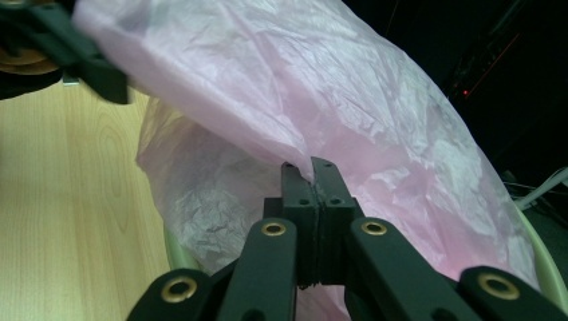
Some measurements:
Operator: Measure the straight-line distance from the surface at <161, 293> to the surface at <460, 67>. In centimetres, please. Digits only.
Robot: 203.8
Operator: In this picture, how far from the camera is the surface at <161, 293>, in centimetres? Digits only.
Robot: 5.3
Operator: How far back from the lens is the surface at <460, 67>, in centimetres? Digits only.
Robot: 169.8
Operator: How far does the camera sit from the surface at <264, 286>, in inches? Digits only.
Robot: 2.1
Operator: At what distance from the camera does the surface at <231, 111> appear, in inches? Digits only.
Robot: 4.1
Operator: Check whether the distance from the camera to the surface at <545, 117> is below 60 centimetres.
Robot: no
